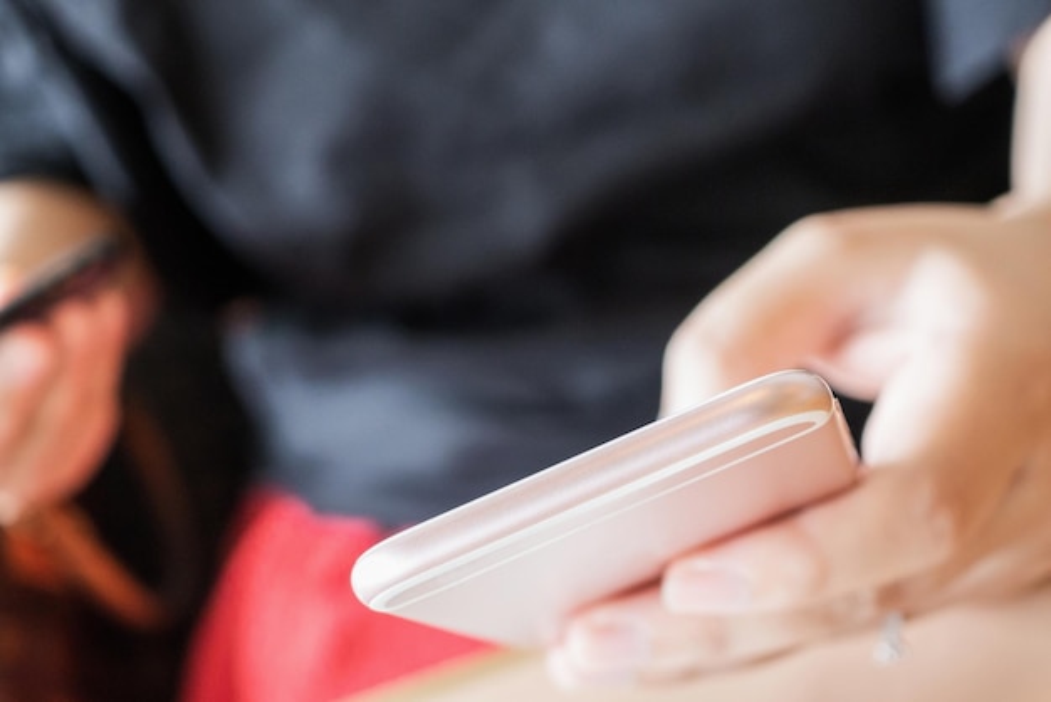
Quick sanity check: the white smartphone more than 50 cm out from the camera?
No
how far away is the spot at (776, 74) from the white smartphone at (613, 513)
Approx. 13.9 cm
I'd like to know the distance between the spot at (707, 29) and the spot at (600, 597).
Approx. 12.0 cm
Let me know the depth of the spot at (707, 29).
Approx. 32.7 cm
What's the distance from my viewpoint to the spot at (600, 597)?
Approx. 26.8 cm
Does the camera see the spot at (776, 74) at a greater distance than the spot at (756, 314)?
Yes
